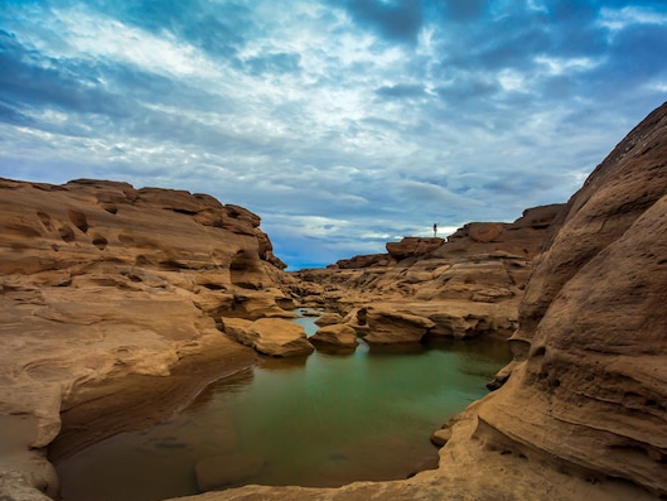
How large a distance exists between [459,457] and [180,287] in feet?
55.7

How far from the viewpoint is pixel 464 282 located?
27.7 m

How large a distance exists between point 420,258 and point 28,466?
43.3 meters

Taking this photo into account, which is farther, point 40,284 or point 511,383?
point 40,284

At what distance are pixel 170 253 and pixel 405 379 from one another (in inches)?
615

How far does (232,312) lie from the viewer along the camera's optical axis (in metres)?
22.1

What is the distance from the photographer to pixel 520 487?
4.26 m

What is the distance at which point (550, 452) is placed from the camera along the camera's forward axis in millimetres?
4473

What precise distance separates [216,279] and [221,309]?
289 centimetres

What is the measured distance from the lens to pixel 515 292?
24852 mm

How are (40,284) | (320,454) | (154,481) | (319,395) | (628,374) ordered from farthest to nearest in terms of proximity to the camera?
(40,284), (319,395), (320,454), (154,481), (628,374)

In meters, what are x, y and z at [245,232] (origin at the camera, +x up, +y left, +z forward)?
(1.39, 7.04, 29.35)

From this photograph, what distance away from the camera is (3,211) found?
15.2 metres

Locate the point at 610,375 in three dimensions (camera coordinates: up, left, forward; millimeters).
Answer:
(-1492, -3311, 4291)

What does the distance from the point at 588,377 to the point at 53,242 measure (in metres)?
19.2

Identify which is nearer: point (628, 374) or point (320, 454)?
point (628, 374)

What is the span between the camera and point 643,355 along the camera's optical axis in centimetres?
408

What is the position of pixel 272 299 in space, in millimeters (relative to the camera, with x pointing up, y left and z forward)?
(-3264, 3984, 24157)

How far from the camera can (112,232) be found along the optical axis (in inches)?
777

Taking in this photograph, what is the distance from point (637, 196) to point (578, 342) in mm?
2945

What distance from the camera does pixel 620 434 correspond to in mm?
3959

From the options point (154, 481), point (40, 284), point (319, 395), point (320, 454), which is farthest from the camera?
point (40, 284)

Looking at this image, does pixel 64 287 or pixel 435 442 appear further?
pixel 64 287
